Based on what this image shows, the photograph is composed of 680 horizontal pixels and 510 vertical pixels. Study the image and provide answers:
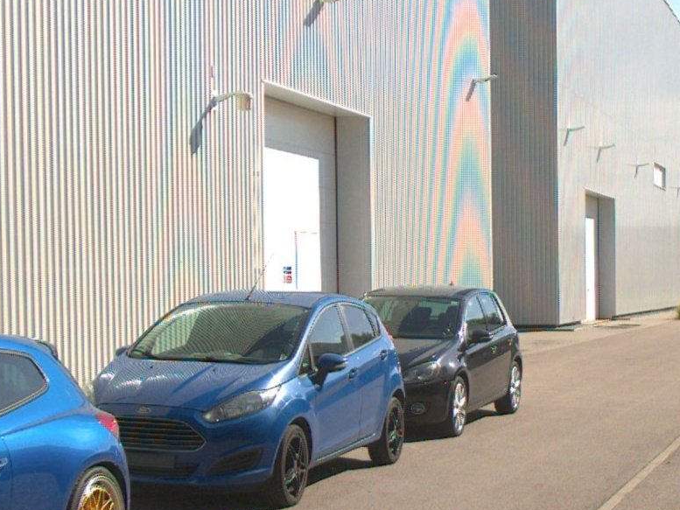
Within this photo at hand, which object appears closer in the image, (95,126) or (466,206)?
(95,126)

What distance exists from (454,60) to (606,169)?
68.7ft

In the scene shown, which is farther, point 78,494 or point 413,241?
point 413,241

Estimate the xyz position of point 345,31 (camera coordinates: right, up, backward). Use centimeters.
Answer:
(10, 377, -2518)

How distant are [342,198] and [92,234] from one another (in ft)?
33.5

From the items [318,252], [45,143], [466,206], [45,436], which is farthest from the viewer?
[466,206]

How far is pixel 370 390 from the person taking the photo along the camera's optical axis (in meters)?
11.7

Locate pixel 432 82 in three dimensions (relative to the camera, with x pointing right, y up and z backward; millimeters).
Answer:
(1988, 3517, -30422)

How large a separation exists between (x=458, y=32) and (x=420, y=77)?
134 inches

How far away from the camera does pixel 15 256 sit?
1521 cm

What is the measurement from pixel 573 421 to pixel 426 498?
5932 millimetres

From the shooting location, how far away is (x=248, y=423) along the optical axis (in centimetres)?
964

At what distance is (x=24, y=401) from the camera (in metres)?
6.85

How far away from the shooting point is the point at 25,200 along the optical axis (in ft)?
50.6

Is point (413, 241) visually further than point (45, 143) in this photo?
Yes

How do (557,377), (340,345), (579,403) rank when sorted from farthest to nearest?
(557,377)
(579,403)
(340,345)

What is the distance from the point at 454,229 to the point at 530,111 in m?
12.6

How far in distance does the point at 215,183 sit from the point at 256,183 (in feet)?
4.86

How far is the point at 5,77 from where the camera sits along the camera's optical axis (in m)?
15.2

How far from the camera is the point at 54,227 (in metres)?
15.9

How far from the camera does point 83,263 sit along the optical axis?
54.2 feet

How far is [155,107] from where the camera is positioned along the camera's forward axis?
1838 cm

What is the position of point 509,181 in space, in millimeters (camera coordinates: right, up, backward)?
(5270, 2158, -43707)
